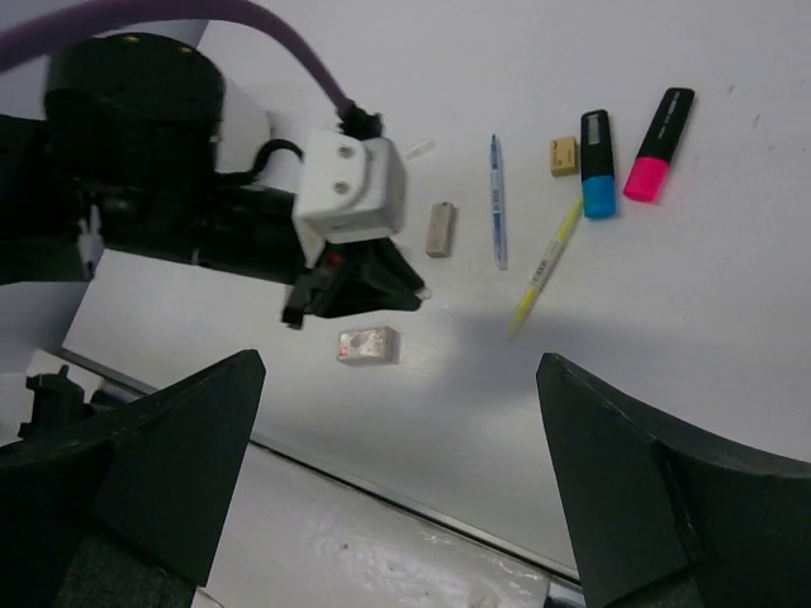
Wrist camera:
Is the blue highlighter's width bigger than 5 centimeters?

no

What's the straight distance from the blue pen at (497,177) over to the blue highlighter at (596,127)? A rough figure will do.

10 centimeters

